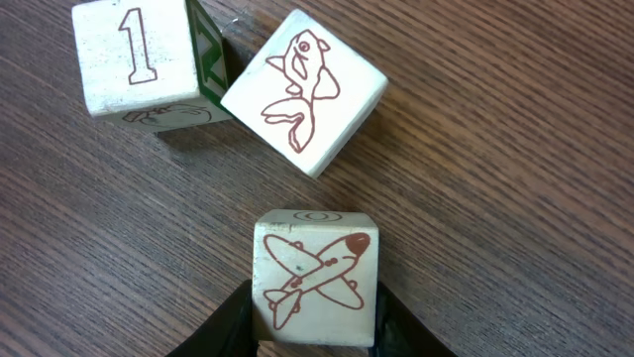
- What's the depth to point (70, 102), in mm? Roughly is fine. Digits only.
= 112
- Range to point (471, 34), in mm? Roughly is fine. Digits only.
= 105
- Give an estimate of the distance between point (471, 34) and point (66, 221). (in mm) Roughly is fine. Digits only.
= 153
